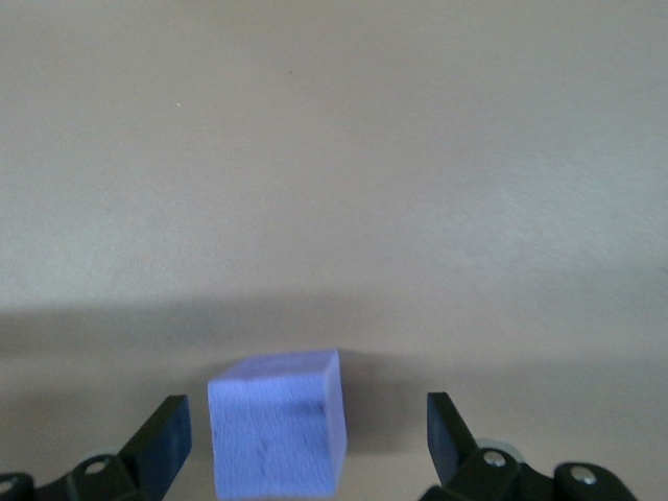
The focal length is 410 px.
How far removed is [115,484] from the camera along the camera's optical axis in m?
0.095

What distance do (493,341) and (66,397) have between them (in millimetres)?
279

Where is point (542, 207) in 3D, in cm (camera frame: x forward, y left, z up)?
(23.8, -12.2, 2.7)

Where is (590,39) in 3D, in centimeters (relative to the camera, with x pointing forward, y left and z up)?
(23.8, -15.1, 12.7)

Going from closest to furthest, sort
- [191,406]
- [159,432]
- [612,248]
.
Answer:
[159,432] → [612,248] → [191,406]

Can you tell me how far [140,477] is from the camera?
0.112 m

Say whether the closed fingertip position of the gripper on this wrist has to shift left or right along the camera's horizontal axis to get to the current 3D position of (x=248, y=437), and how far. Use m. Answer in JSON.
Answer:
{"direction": "left", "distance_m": 0.030}

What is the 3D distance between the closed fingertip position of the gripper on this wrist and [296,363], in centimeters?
5.4

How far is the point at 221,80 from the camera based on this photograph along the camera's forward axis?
0.265 metres

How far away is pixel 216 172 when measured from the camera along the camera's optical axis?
0.263 meters

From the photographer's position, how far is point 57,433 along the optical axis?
0.268 meters

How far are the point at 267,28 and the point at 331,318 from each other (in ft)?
0.631

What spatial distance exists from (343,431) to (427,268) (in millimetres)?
109

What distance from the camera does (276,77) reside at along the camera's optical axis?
260mm

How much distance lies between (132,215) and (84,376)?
0.112 meters

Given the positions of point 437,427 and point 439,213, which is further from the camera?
point 439,213

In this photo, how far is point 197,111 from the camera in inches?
10.47

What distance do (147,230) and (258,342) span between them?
0.105 meters

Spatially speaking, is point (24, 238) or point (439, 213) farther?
point (24, 238)

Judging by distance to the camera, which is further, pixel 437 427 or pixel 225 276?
pixel 225 276

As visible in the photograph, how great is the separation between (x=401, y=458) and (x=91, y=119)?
30.1 centimetres

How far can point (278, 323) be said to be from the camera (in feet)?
0.833

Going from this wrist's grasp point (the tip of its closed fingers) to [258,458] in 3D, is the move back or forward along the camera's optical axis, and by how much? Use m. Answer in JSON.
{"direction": "forward", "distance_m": 0.023}

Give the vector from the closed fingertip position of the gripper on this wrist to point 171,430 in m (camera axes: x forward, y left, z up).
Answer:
(-0.032, 0.044, 0.001)

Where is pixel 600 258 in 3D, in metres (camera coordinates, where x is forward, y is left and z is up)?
(0.233, -0.154, -0.004)

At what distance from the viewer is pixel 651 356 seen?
0.228 m

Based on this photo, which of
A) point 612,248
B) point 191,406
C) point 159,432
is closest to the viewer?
point 159,432
